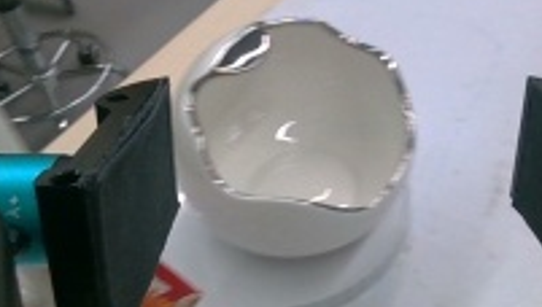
Query: What's the depth to the spot at pixel x=500, y=294? Measure in centimeters. Round it.
Result: ~32 cm
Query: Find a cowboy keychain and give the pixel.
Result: Not in the image
Query: i need the depth for the spot at pixel x=179, y=257
Measure in centimeters. Round it.
Result: ~35 cm
Query: Find the bowl and give the pixel.
Result: x=295, y=146
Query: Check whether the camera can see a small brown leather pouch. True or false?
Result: False
